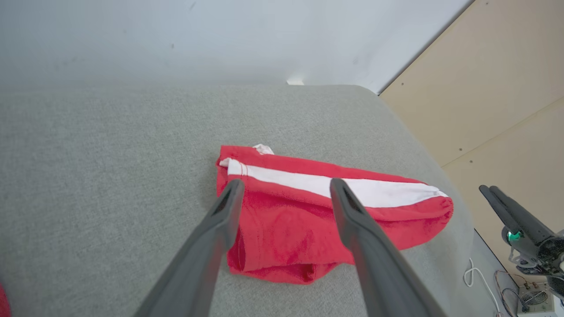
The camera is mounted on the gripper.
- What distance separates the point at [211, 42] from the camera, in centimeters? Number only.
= 47.1
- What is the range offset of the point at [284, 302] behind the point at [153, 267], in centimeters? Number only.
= 2.5
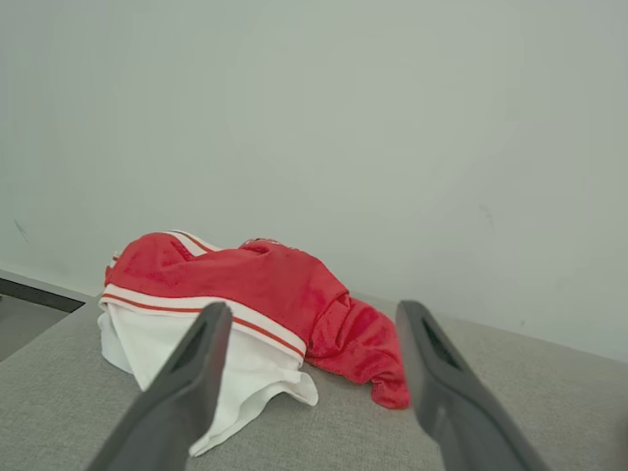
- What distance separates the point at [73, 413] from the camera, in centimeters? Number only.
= 24.1
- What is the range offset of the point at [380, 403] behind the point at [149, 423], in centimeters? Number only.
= 21.8
